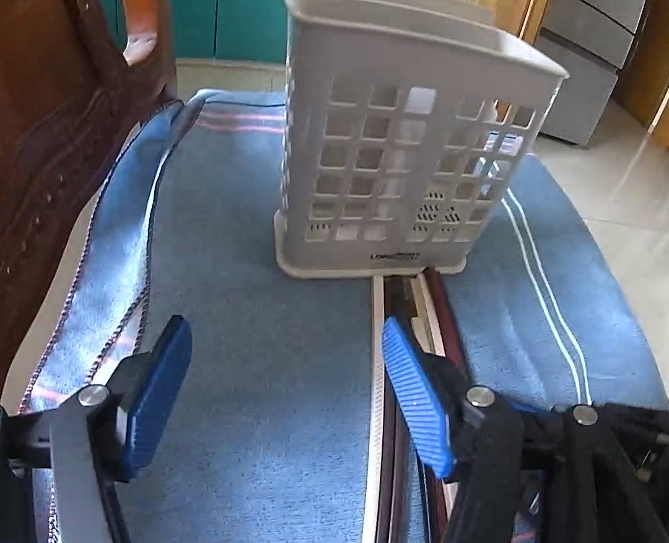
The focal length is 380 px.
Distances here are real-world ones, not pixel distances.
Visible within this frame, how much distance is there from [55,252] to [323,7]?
0.590 ft

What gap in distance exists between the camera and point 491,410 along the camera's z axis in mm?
76

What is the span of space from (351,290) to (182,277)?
105mm

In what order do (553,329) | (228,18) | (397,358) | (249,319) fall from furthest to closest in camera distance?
1. (228,18)
2. (553,329)
3. (249,319)
4. (397,358)

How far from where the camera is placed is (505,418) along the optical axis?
0.238 feet

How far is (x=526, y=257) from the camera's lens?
0.940 ft

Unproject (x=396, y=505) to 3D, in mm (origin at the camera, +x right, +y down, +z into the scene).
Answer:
(33, 115, 160)

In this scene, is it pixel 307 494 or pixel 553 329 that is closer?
pixel 307 494

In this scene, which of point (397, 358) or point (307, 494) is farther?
point (307, 494)

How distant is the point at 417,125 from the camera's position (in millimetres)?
170

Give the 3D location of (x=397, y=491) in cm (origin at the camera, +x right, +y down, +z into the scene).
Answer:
(3.4, 11.0, 16.6)

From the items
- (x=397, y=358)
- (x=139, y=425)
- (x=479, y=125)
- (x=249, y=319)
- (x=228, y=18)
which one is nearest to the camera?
(x=139, y=425)

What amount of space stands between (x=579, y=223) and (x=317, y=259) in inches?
10.48

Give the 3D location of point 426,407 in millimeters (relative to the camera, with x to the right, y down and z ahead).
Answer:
(22, 32, 83)

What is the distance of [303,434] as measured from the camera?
0.580 ft

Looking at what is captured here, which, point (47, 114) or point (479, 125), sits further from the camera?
point (479, 125)

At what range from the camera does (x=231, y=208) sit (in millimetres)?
259

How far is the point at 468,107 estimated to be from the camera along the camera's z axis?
0.163m

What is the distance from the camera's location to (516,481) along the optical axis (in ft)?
0.181

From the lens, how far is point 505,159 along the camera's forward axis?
195 millimetres

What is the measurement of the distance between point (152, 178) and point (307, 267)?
5.09 inches

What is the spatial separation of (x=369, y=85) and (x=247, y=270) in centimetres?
13.5

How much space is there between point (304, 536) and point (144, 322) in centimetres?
13.9
